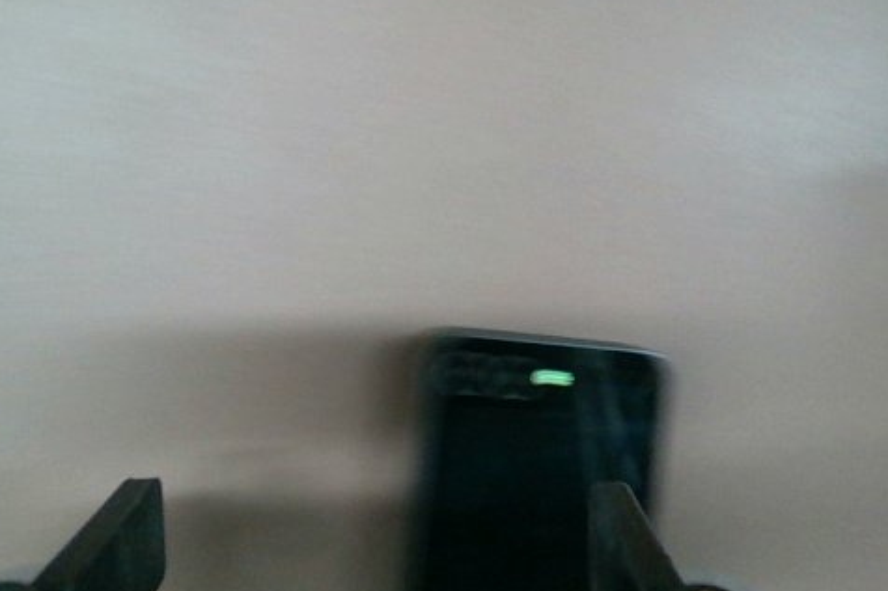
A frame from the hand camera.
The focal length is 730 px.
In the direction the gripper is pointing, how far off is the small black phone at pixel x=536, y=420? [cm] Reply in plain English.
Around 3.7 cm to go.

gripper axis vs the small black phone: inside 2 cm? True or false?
False

